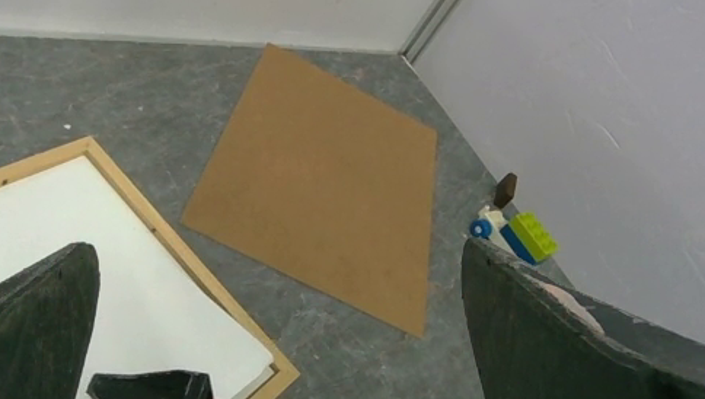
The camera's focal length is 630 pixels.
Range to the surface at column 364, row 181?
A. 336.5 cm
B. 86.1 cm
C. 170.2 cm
B
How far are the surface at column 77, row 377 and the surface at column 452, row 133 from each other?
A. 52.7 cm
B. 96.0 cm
B
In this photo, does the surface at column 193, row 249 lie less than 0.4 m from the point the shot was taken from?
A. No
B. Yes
A
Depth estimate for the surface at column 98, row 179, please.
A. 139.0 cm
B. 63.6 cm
B
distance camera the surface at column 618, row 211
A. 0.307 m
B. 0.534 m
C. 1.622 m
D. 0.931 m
D
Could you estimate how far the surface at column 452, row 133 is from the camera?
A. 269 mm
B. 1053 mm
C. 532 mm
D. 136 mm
B
